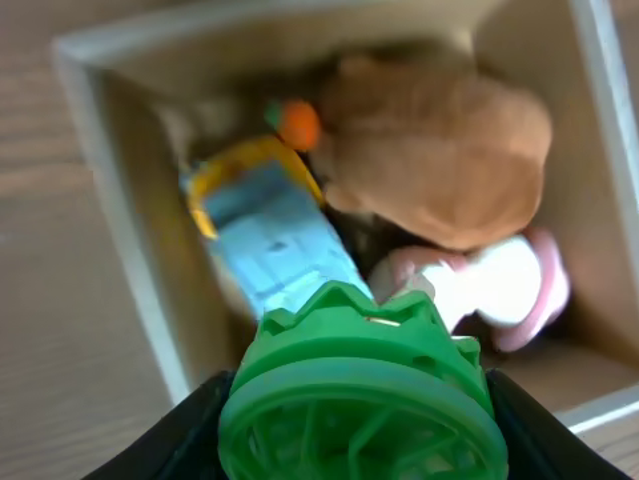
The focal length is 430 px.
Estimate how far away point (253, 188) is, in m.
0.180
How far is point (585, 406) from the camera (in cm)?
17.9
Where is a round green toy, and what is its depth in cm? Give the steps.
Location: (358, 404)
Edges: (234, 380), (483, 380)
Size in pixels = 483 − 234 = 249 px
Actual size ≈ 4.4 cm
Distance = focal length × actual size ÷ size in pixels = 430 × 4.4 ÷ 249 = 7.6 cm
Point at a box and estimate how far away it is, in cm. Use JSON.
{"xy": [598, 368], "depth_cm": 20.2}
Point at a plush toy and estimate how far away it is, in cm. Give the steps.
Location: (430, 151)
Edges: (320, 133), (542, 173)
Size in pixels = √((542 − 320)² + (173 − 133)²) = 226 px
Actual size ≈ 9.8 cm
Distance = focal length × actual size ÷ size in pixels = 430 × 9.8 ÷ 226 = 18.6 cm
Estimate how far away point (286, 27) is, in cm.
16.4
